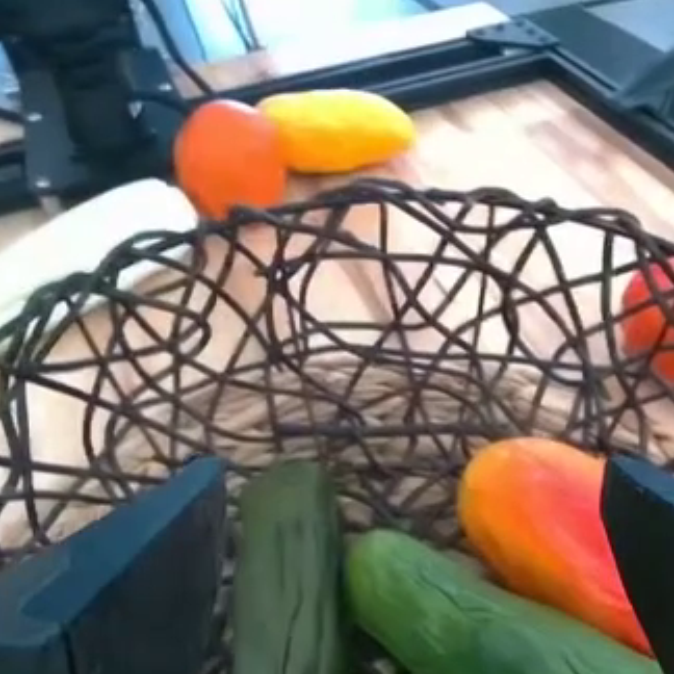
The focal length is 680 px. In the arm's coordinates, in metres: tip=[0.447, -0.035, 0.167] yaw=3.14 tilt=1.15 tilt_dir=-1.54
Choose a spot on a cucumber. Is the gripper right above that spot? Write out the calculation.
Cucumber: at (502, 633)
Spot straight below the gripper: below the image
Offset right in the image ≈ 0.021 m
Offset up in the image ≈ 0.016 m
Image right, in the arm's axes = (cos(yaw), sin(yaw)) = (cos(3.14), sin(3.14)) = (-1.000, 0.002)
Image up, in the arm's axes = (-sin(yaw), cos(yaw)) = (-0.002, -1.000)
Move = offset right × image right + offset up × image up = 0.021 × (-1.000, 0.002) + 0.016 × (-0.002, -1.000) = (-0.021, -0.016) m
Goal = tip + move = (0.447, -0.035) + (-0.021, -0.016) = (0.426, -0.051) m
Distance to move = √((-0.021)² + (-0.016)²) = 0.026 m
Lined up (within 0.02 m)? 0.026 ≥ 0.02, so no
